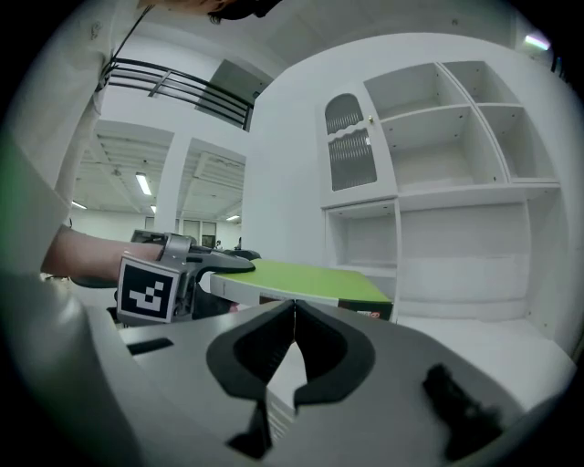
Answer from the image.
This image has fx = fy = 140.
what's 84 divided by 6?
84 divided by 6 is 14.

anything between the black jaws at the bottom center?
No, the jaws at the bottom center look empty.

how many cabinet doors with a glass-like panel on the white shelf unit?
just one

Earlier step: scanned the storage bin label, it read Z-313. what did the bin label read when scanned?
The bin label read Z-313.

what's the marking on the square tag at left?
black and white blocky marker pattern

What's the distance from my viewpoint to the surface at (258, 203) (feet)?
It's about 4.8ft away.

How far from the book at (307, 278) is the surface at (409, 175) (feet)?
It comes to 2.4ft.

